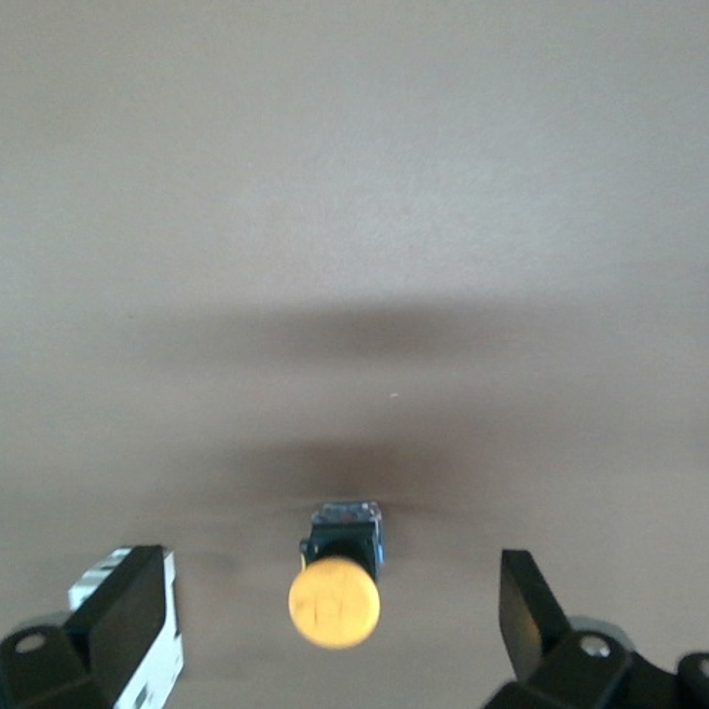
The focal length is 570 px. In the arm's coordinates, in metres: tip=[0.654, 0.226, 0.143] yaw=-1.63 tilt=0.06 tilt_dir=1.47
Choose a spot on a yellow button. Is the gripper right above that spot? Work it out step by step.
Yellow button: pixel (336, 598)
Spot straight below the gripper: (368, 439)
Offset right in the picture ≈ -0.010 m
Offset up in the picture ≈ -0.049 m
Picture right, in the arm's axes = (cos(yaw), sin(yaw)) = (cos(-1.63), sin(-1.63)) = (-0.059, -0.998)
Picture up, in the arm's axes = (-sin(yaw), cos(yaw)) = (0.998, -0.059)
Move = offset right × picture right + offset up × picture up = -0.010 × (-0.059, -0.998) + (-0.049) × (0.998, -0.059) = (-0.048, 0.013) m
New position = tip + move = (0.654, 0.226) + (-0.048, 0.013) = (0.606, 0.239) m
Length of the move = √((-0.048)² + 0.013²) = 0.050 m
Lined up (within 0.02 m)? 0.050 ≥ 0.02, so no
